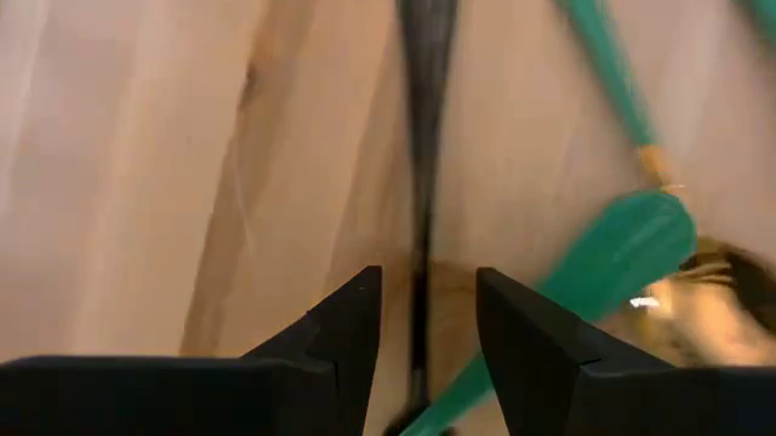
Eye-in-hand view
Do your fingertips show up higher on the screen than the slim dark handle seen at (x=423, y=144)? No.
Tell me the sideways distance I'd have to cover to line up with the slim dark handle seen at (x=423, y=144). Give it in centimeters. 0.1cm left, roughly.
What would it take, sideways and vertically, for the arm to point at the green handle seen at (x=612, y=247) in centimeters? It needs 4.7cm right and 1.5cm up.
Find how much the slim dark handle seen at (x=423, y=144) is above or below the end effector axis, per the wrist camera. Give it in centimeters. 3.8cm up relative to the gripper axis.
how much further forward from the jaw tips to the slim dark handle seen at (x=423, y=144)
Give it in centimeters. Around 1.6cm to go.
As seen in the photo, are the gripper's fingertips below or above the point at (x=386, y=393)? The gripper's fingertips appear above the point at (x=386, y=393) in the photo.
